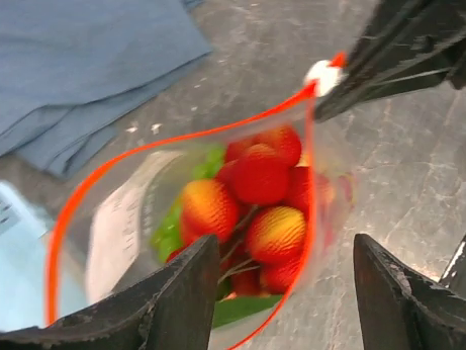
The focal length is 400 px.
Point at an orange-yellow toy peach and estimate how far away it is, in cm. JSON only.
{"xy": [276, 235], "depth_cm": 24.0}
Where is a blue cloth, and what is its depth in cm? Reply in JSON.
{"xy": [76, 33], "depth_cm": 41.2}
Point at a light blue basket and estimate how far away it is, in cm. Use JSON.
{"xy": [4, 231], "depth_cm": 38.9}
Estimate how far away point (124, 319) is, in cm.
7.3
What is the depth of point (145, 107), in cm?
42.7
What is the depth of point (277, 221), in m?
0.243
